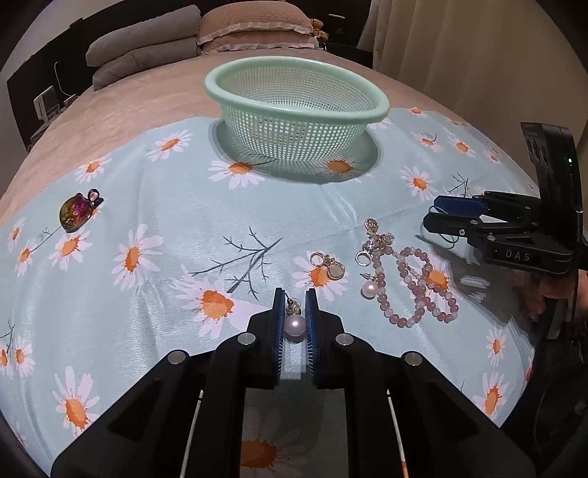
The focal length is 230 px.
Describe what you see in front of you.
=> I see a pale green basket and some scattered jewelry on a blue floral cloth spread over a bed, with black gripper jaws in the foreground and another black gripper at the right.
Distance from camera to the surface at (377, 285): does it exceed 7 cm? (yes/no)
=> Yes.
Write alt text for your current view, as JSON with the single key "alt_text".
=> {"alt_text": "Jewelry and a pale green basket on a blue daisy-patterned cloth, with black grippers reaching in"}
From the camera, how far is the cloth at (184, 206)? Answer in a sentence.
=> Looking through the camera, the cloth at (184, 206) is about 17.4 cm away.
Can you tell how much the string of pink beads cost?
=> No, the photo can't show its price.
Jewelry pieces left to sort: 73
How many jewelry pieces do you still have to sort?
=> I still have 73 jewelry pieces to sort.
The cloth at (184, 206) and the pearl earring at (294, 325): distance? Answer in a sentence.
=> The actual distance between the cloth at (184, 206) and the pearl earring at (294, 325) is close to 13.2 cm.
